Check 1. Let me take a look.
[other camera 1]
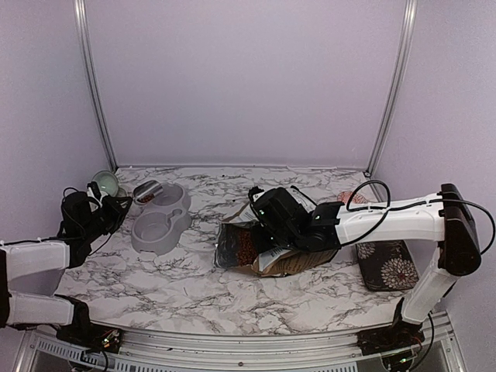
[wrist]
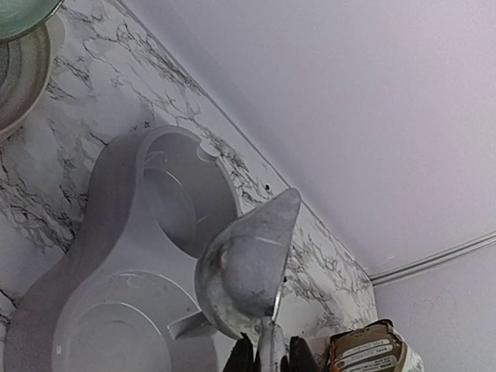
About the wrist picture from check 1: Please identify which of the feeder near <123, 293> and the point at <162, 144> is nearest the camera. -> the feeder near <123, 293>
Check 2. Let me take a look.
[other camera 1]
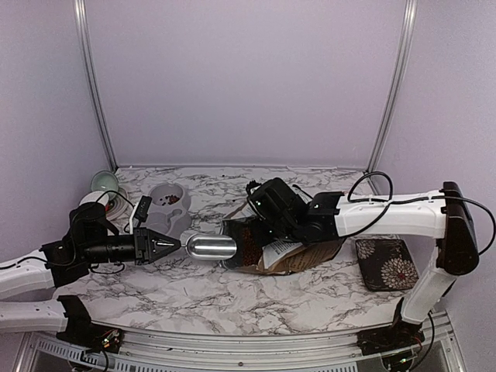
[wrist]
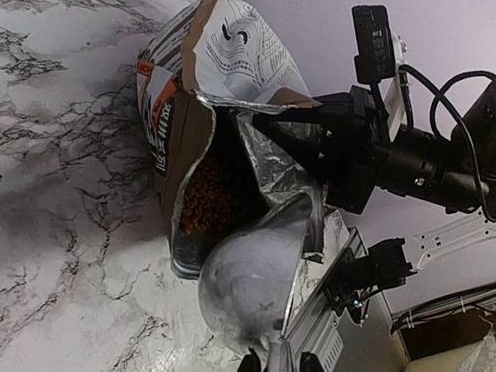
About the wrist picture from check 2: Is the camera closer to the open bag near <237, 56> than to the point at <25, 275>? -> no
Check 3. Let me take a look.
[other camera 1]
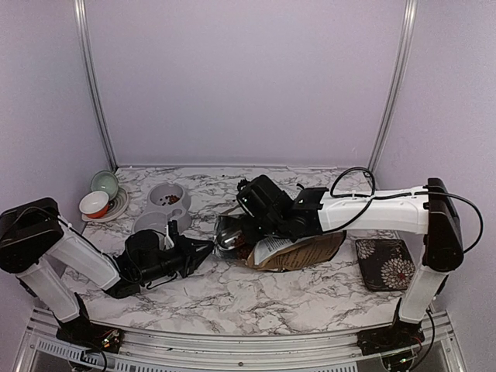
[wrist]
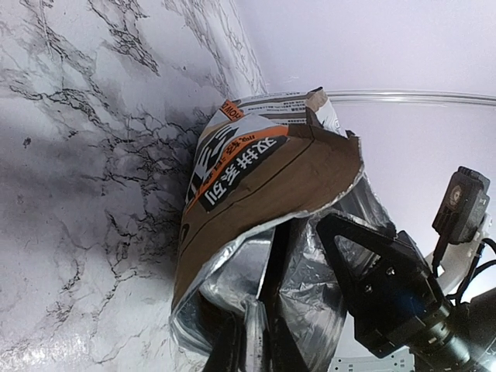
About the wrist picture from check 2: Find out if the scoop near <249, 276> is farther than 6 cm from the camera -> yes
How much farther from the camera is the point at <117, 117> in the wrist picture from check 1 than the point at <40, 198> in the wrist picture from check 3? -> 19.5 cm
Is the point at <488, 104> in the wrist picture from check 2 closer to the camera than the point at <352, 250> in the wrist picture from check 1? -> yes
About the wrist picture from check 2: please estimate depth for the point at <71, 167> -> 27.6 cm
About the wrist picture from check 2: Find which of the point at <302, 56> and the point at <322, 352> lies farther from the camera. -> the point at <302, 56>
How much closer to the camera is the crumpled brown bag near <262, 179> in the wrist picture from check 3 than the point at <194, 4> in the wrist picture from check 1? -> 27.8 cm
